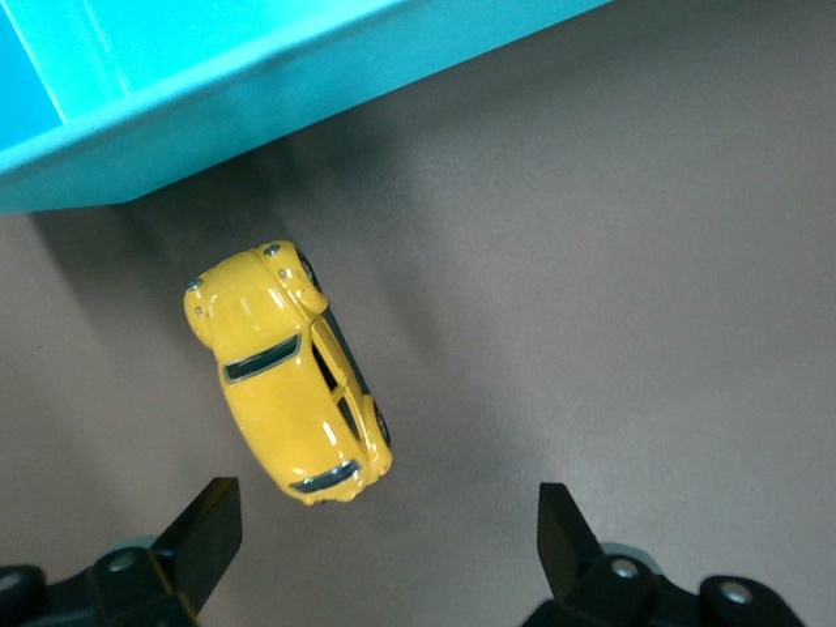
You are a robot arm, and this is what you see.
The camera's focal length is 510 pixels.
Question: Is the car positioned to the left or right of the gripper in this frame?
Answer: left

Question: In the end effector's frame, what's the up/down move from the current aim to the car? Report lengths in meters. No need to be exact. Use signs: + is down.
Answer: -0.04

